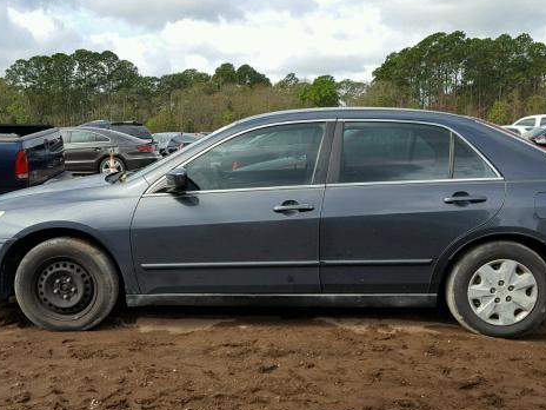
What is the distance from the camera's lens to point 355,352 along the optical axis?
4.50m

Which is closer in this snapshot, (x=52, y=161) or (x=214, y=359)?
(x=214, y=359)

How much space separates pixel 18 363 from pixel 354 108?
291 centimetres

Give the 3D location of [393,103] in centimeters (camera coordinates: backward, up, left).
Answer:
(-4604, 654, -776)

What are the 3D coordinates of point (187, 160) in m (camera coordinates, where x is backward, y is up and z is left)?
(-5.15, 0.32, 0.61)

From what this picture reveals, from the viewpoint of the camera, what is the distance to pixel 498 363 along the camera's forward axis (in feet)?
14.2

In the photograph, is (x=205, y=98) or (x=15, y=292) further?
(x=205, y=98)

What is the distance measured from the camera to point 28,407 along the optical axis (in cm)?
369

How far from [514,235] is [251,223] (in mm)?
1801

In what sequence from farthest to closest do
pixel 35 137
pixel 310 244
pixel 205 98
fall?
pixel 205 98
pixel 35 137
pixel 310 244

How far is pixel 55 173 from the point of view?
10133 millimetres

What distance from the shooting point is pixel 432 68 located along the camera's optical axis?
65.9m

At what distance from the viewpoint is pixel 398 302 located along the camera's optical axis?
16.2 ft

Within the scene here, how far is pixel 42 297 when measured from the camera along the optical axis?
5108 millimetres

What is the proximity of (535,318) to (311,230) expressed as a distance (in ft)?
5.36

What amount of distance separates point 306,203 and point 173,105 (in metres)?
60.7

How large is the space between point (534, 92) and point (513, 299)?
6120 cm

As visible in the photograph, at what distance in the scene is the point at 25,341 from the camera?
15.9 ft

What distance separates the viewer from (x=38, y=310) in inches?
201

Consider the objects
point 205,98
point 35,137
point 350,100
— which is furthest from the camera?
point 205,98

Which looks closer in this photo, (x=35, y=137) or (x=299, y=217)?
(x=299, y=217)

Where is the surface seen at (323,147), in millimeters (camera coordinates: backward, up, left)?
(-5083, 405, -355)

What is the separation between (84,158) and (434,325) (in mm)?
15737
